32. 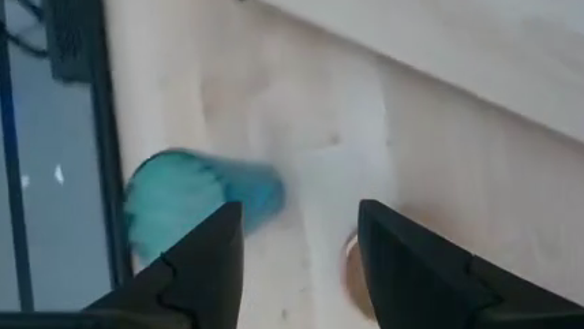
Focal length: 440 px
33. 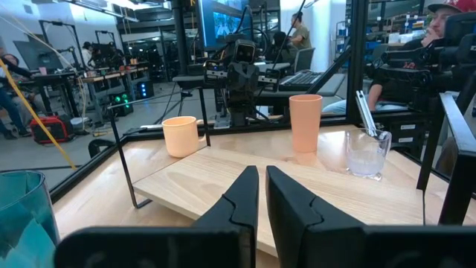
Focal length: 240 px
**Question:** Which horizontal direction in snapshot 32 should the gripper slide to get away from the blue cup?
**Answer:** right

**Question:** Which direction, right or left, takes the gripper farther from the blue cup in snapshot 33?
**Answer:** right

